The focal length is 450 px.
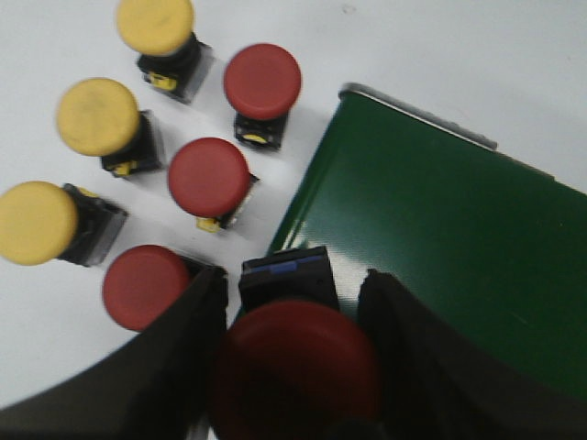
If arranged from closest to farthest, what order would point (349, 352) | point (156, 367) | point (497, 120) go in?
point (156, 367)
point (349, 352)
point (497, 120)

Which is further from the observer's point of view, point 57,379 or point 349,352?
point 57,379

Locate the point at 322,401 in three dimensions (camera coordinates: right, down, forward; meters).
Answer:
(0.006, 0.042, 0.093)

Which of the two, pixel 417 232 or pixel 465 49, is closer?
pixel 417 232

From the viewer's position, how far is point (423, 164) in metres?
0.218

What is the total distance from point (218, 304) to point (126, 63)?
0.227m

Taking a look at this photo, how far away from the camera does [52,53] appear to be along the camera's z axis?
0.955 feet

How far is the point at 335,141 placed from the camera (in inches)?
8.67

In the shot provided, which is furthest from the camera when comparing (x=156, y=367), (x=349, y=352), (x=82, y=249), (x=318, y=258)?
(x=82, y=249)

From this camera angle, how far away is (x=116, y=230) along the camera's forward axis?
26.9cm

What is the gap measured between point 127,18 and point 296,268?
0.524 ft

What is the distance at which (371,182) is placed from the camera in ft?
0.709

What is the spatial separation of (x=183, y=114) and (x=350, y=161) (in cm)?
12.7

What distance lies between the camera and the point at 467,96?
296 mm

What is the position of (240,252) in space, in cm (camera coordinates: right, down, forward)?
(-3.3, 3.3, 27.9)

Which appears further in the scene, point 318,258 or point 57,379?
point 57,379

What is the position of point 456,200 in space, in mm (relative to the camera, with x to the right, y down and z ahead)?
(78, 0, 216)

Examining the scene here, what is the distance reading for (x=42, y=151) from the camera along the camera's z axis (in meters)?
0.282

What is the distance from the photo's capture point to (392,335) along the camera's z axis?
10.0cm

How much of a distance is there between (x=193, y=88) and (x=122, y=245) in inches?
4.16

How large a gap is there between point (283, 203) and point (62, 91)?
157 millimetres

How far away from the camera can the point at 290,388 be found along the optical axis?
3.70 inches

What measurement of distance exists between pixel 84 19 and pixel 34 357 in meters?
0.213
